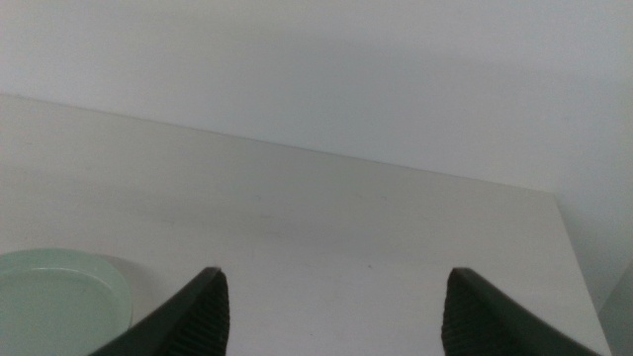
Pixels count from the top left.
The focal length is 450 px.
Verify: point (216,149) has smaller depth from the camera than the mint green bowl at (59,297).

no

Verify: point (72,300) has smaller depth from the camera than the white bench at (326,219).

yes

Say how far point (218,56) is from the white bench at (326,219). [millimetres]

276 mm

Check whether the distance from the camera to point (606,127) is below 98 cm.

yes

